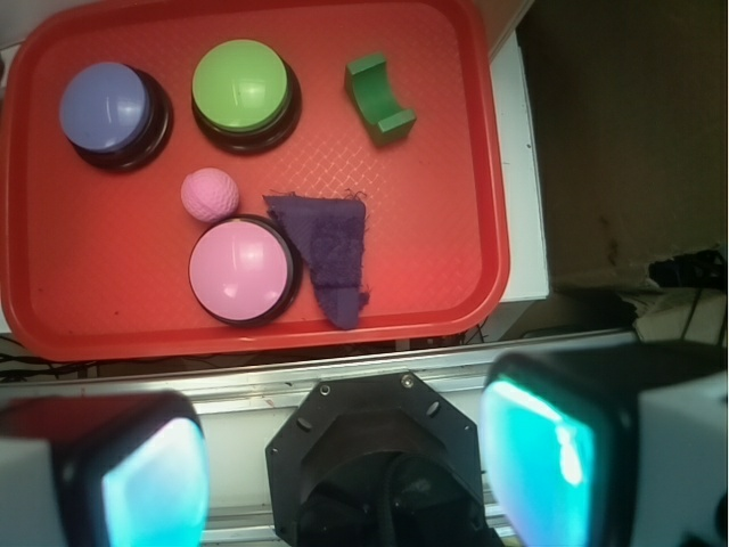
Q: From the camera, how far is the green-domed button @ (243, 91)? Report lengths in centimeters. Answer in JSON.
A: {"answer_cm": 27.6}
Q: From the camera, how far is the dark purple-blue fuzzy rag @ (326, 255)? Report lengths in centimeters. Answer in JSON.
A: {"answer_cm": 28.7}
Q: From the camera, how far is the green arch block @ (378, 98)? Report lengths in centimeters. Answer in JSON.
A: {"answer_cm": 29.8}
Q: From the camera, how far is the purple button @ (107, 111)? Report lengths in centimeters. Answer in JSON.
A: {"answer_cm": 27.3}
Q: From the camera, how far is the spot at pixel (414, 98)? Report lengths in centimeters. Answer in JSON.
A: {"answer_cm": 31.0}
